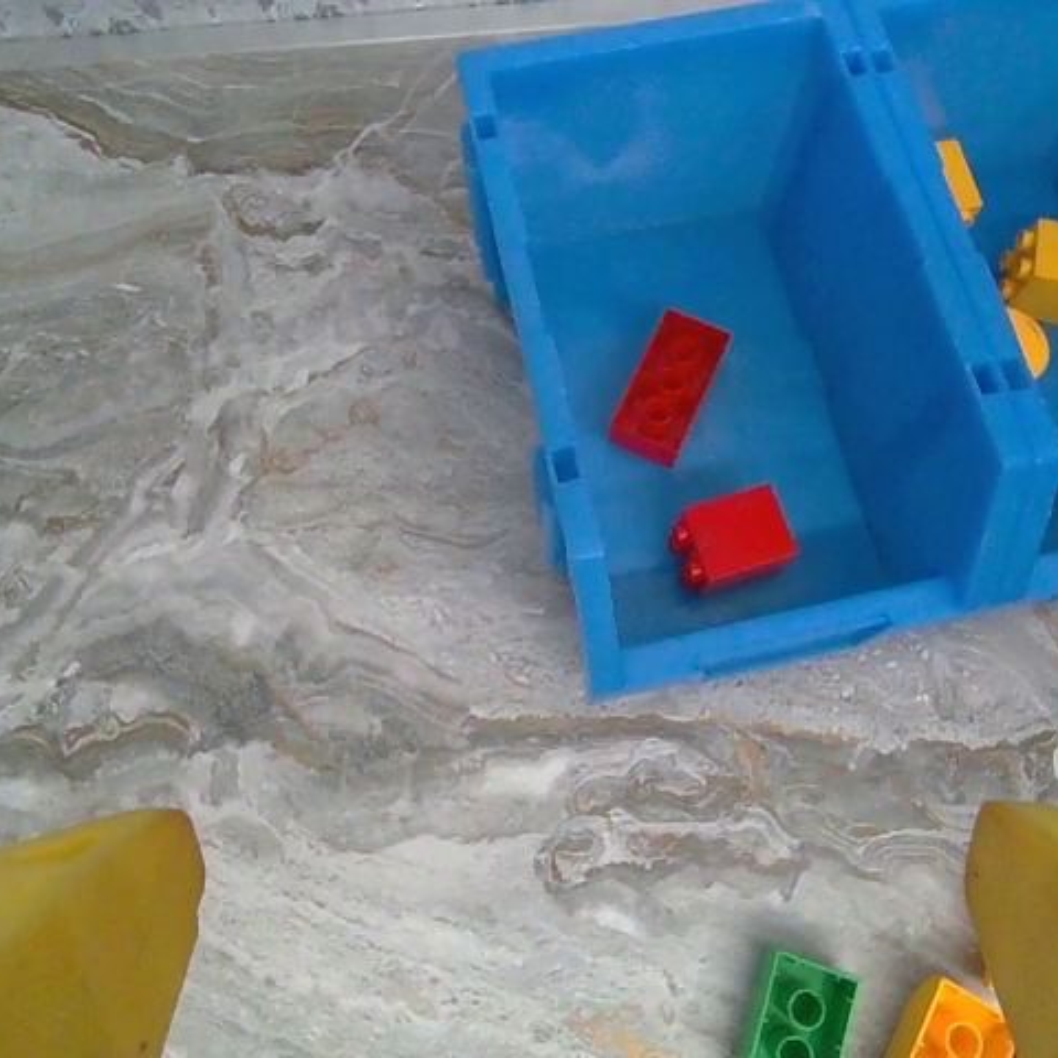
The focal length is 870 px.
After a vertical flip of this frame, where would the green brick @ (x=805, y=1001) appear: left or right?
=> Right
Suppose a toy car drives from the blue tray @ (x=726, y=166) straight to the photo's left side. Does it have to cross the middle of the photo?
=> Yes
